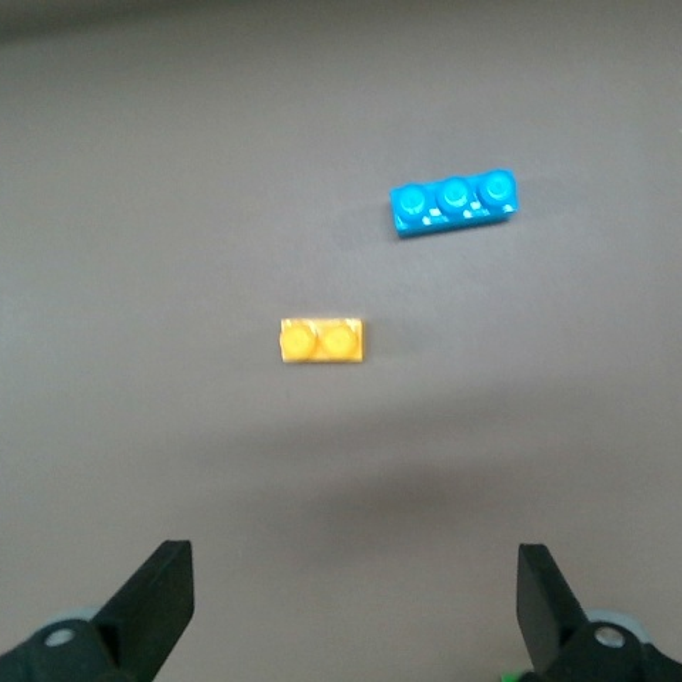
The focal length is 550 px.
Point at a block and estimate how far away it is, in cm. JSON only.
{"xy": [446, 205], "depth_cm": 40.2}
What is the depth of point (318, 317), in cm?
46.2
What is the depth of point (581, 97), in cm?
44.6
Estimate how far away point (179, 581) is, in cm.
14.2
